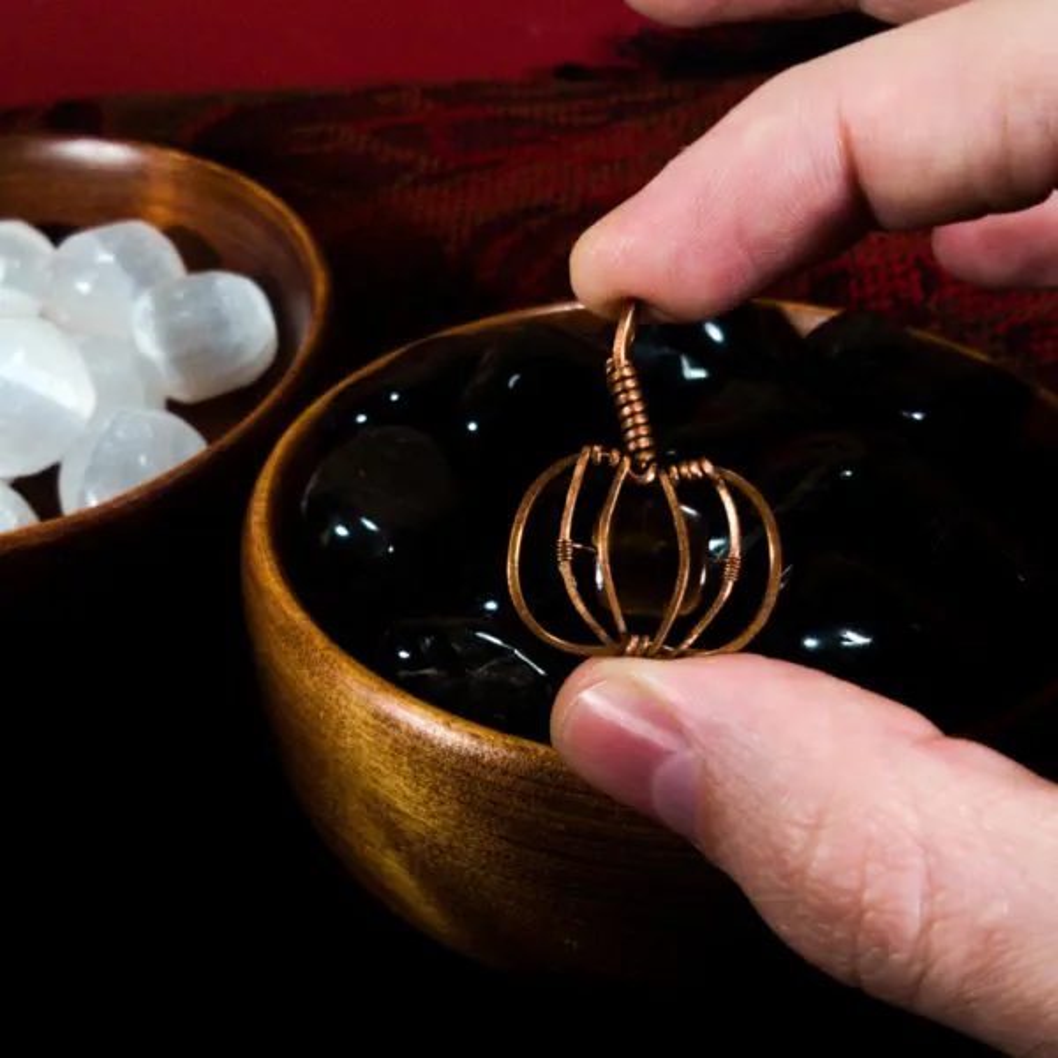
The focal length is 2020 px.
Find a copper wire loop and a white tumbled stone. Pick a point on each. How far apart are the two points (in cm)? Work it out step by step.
Copper wire loop: pixel (602, 536), depth ~ 20.2 cm
White tumbled stone: pixel (124, 455), depth ~ 27.4 cm
Offset across the image ~ 6.3 cm
Depth offset = 27.4 - 20.2 = 7.2 cm
Distance = sqrt(offset across the image**2 + depth offset**2) = sqrt(6.3**2 + 7.2**2) = 9.6 cm
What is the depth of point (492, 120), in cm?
36.3
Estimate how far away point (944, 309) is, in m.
0.320
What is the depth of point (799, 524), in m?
0.224
